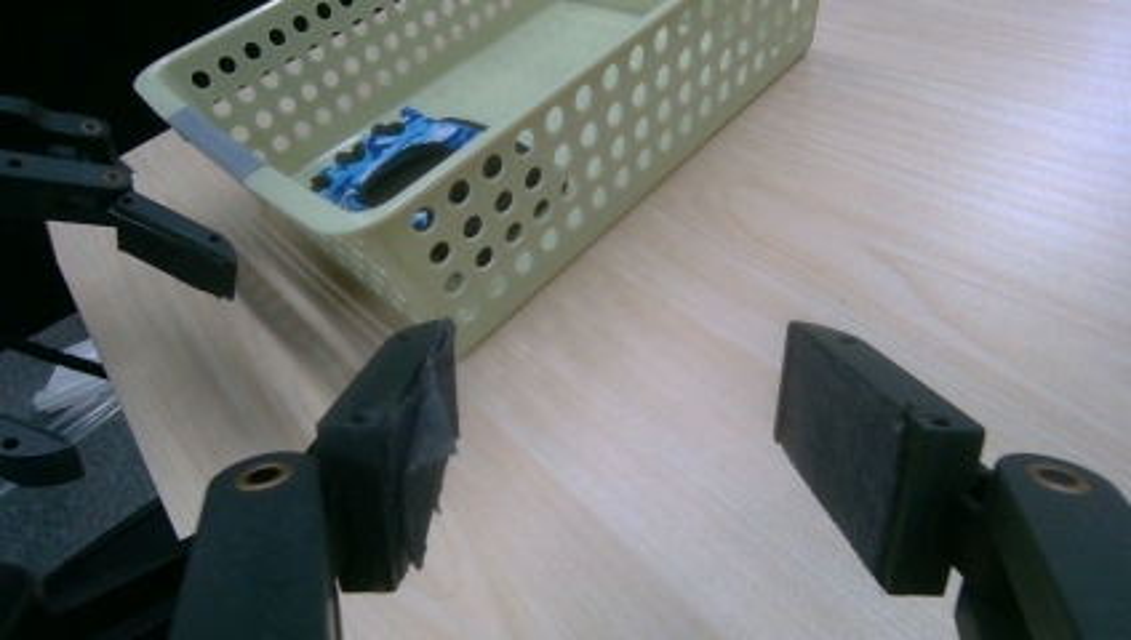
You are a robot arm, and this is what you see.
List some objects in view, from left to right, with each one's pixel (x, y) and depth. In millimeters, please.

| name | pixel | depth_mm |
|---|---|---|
| blue and black object | [396, 156] | 286 |
| light green plastic basket | [588, 105] | 210 |

